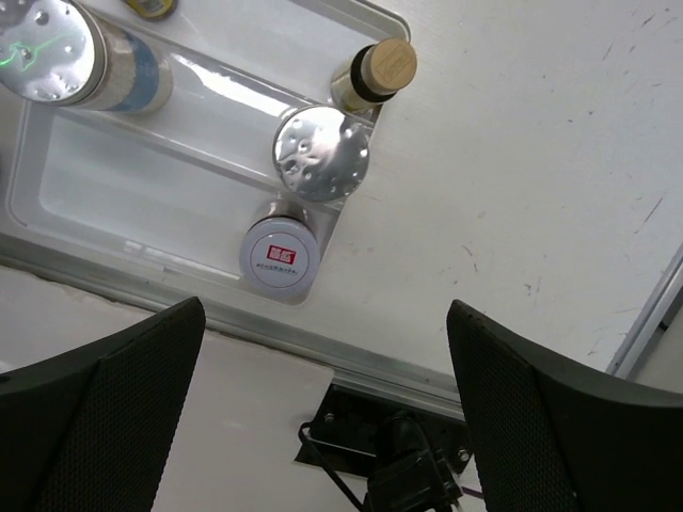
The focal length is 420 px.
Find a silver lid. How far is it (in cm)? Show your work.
Pixel: (320, 153)
Edge pixels: (320, 106), (320, 203)
Apparent size = 203 − 106 = 97 px
True size ≈ 5.6 cm
Distance from the camera = focal length × true size / apparent size = 420 × 5.6 / 97 = 24.2 cm
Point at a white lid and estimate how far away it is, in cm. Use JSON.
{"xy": [280, 256], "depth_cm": 31.7}
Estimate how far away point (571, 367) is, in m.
0.09
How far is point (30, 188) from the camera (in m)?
0.37
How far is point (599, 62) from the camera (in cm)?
39.6
